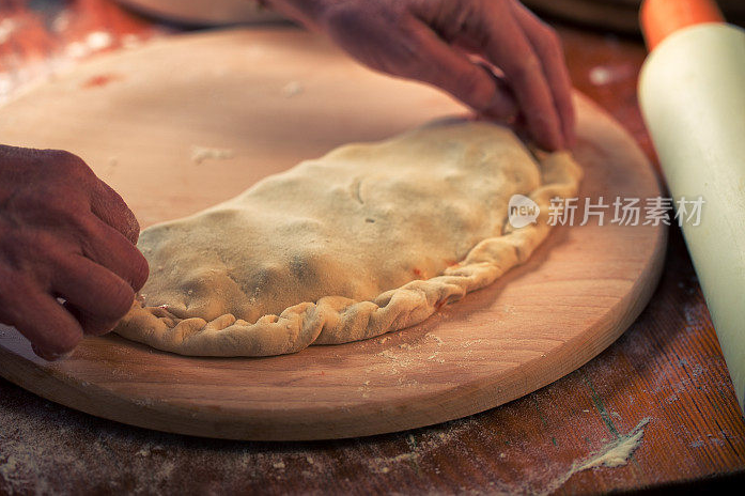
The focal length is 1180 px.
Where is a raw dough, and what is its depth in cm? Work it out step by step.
Pixel: (346, 244)
Edges: (115, 330), (577, 167)
Size in the image = √((577 − 115)² + (330 − 167)²) = 490 px
Physical size ≈ 21.4 cm
Distance from the camera = focal length × physical size ÷ size in the image = 1180 × 21.4 ÷ 490 = 51.5 cm
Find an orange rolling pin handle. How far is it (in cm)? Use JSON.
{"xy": [676, 8], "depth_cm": 63.1}
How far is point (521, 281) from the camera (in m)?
0.52
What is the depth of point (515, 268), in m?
0.53
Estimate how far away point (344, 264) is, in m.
0.50
